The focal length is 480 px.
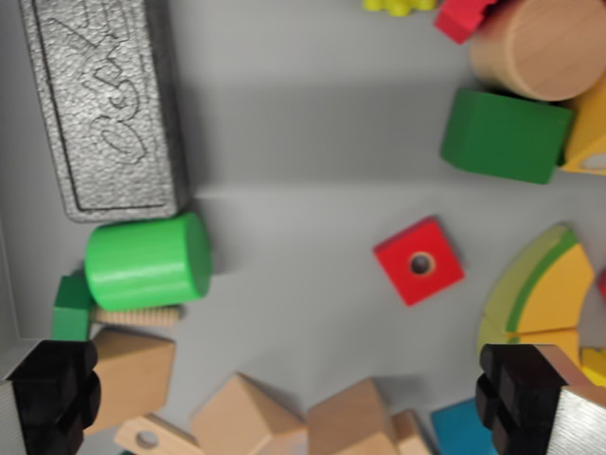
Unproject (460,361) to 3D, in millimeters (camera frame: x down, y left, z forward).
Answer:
(77, -87, 278)

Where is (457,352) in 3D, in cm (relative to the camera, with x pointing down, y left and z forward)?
(7.1, -8.5, 27.6)

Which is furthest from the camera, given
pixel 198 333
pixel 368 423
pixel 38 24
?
pixel 198 333

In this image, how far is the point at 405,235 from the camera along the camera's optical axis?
245 millimetres

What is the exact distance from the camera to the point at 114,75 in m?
0.199

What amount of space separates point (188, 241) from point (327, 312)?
91mm

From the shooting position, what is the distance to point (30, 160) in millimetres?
233

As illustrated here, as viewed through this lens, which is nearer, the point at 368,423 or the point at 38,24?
the point at 38,24

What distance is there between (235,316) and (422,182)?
0.124m

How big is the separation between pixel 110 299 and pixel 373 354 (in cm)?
14.5

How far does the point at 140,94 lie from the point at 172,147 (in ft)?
0.083

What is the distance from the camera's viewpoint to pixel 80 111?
20.3 centimetres

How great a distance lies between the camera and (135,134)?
0.206m

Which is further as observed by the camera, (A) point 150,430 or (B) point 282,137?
(A) point 150,430

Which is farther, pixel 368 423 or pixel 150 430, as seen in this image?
pixel 150 430

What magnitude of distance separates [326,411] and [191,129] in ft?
0.561

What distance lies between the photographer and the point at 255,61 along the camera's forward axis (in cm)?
22.6

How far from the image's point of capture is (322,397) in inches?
11.14

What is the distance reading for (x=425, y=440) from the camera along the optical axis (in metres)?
0.293

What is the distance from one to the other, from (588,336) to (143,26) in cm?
27.6

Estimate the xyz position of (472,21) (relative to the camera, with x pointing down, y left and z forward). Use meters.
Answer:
(-0.082, -0.064, 0.191)

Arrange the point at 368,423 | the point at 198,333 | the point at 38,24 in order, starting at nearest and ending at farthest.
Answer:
the point at 38,24 → the point at 368,423 → the point at 198,333

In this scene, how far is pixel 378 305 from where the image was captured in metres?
0.265
